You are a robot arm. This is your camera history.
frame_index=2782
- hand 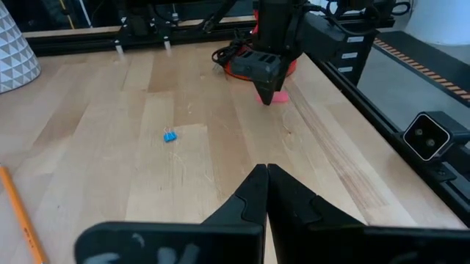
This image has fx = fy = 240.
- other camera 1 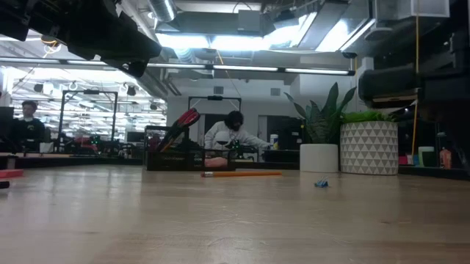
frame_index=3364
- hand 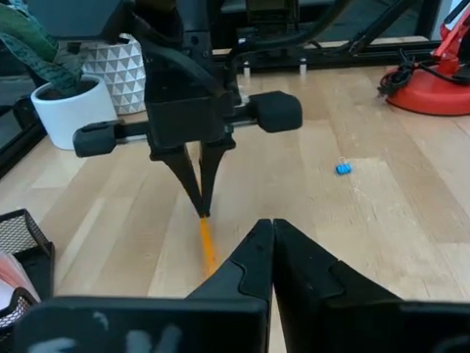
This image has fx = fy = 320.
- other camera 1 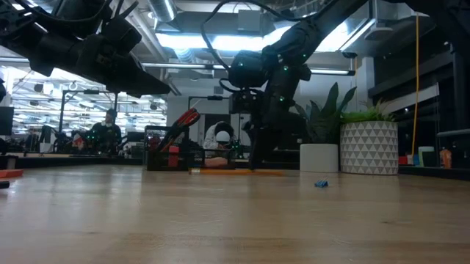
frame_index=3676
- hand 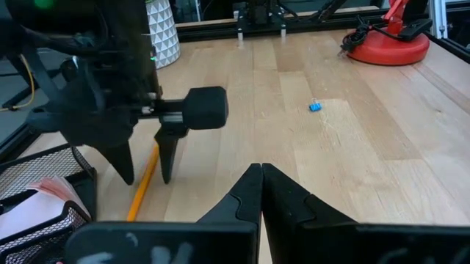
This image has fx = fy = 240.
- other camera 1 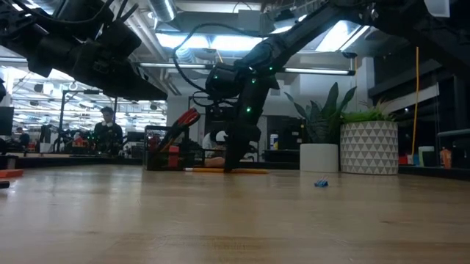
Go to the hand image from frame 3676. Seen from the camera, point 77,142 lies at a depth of 19 centimeters.
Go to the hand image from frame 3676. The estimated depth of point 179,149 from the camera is 32 centimeters.
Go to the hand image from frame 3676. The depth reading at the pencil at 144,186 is 27 centimeters.
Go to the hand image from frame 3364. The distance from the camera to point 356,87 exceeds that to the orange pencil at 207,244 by 25 centimeters.
